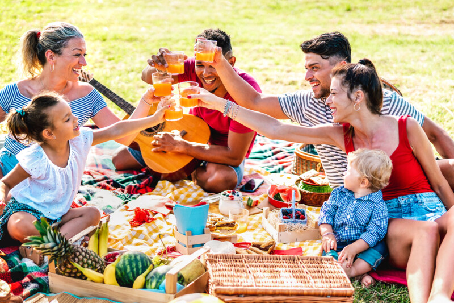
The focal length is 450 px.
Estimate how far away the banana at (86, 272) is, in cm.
286.7
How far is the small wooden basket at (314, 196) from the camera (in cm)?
462.1
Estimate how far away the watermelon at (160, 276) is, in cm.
280.7
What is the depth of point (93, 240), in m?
3.29
